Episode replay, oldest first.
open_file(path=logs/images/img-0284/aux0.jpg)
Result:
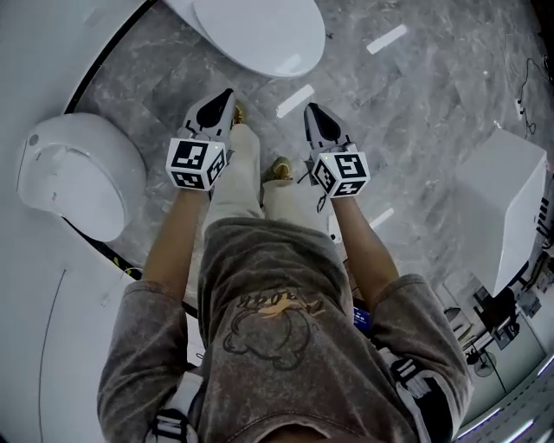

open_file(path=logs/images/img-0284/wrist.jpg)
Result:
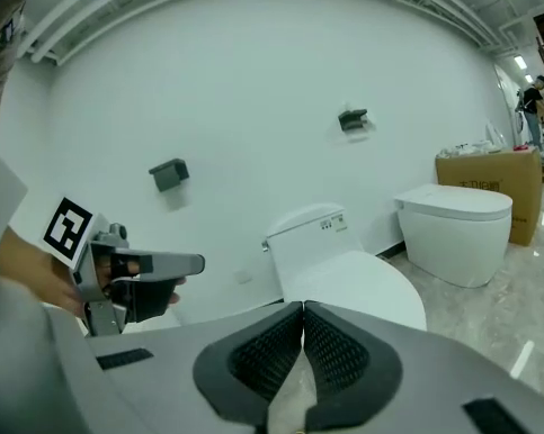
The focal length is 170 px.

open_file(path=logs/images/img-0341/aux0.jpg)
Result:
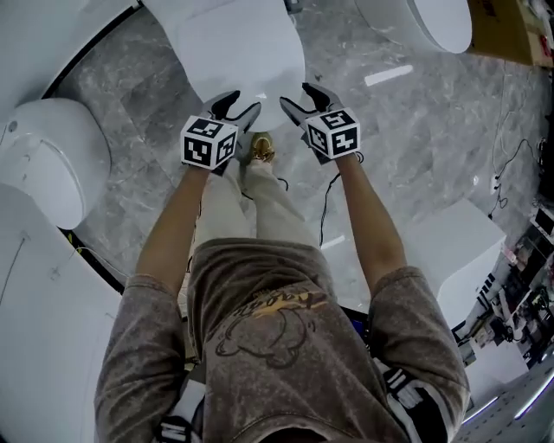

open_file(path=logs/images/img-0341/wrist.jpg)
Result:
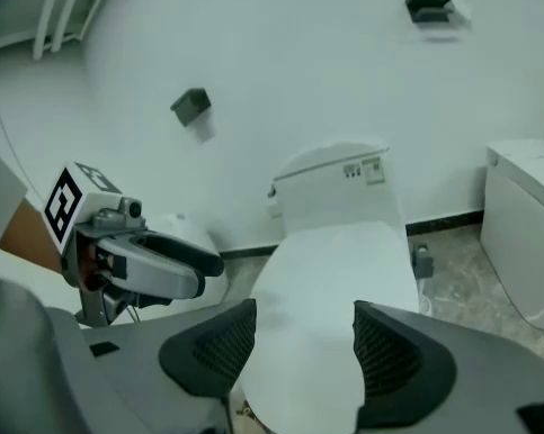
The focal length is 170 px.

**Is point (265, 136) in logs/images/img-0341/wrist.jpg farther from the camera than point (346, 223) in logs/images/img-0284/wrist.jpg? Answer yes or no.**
yes

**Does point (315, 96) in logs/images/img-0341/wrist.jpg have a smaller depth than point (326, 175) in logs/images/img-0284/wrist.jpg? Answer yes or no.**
yes

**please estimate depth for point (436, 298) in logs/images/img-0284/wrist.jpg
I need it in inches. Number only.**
23.5

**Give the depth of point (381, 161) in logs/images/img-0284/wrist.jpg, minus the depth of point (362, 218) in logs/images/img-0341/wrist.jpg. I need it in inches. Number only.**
20.9

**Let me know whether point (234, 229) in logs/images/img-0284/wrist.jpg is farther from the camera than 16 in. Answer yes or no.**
yes

